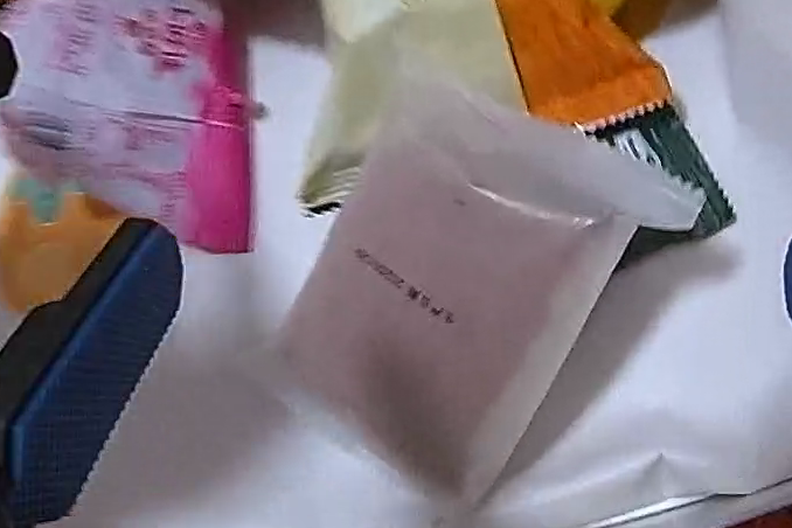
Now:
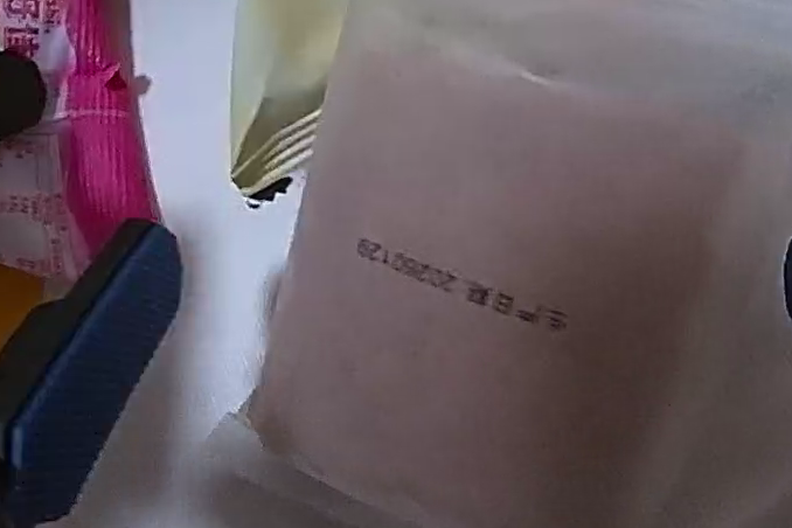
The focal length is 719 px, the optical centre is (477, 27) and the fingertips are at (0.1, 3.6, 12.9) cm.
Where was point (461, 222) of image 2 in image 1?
[415, 253]
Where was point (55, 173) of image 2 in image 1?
[181, 160]
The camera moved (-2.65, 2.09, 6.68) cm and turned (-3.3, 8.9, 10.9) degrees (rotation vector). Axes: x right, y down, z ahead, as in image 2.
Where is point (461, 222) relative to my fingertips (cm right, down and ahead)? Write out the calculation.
In image 1: (415, 253)
Lens distortion: small
With the camera's turn undone = (415, 253) rotated by (3.3, -8.9, -10.9) degrees = (343, 231)
Disparity in x = 343 − 461 = -118 px
Pixels from centre = 343 − 477 = -134 px
Depth = (focal length × move right − pixels from centre × move ahead) ÷ disparity = (719 × (-2.65) − (-134) × 6.68) ÷ (-118) = (-1905.35 − (-895.12)) ÷ (-118) = -1010.23 ÷ (-118) = 8.6 cm
Right of the camera = (x − centre x) × depth ÷ focal length = (461 − 477) × 8.6 ÷ 719 = -0.2 cm
Down from the camera = (y − centre y) × depth ÷ focal length = (222 − 27) × 8.6 ÷ 719 = 2.3 cm
From the fingertips = (right, down, depth) − fingertips = (-0.2, 2.3, 8.6) − (0.1, 3.6, 12.9) = (-0.3, -1.3, -4.3) cm
Is that point where the fingertips would close? no
